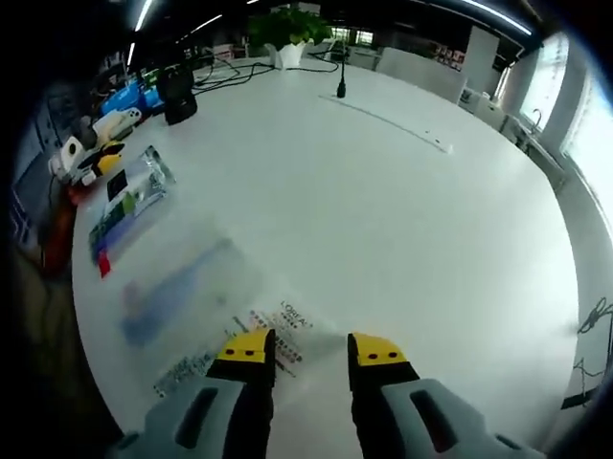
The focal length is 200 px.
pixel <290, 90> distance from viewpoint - 39.7 cm
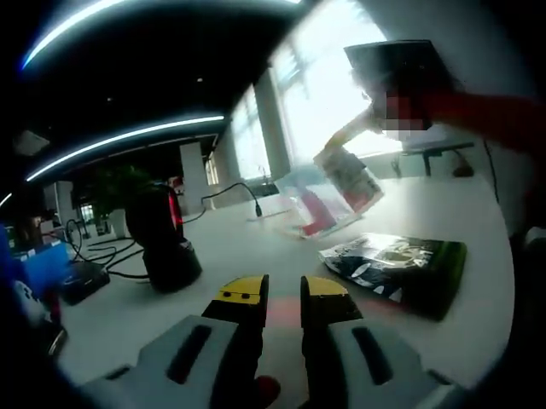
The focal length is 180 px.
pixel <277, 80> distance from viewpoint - 224.1 cm
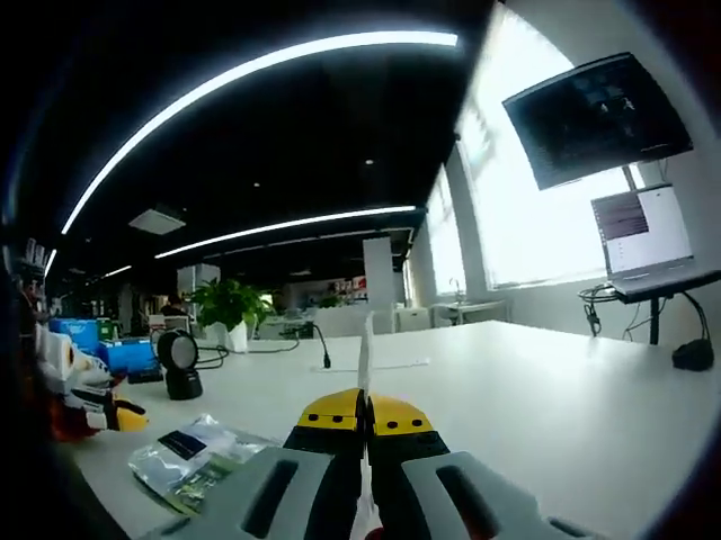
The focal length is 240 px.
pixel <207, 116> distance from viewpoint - 149.8 cm
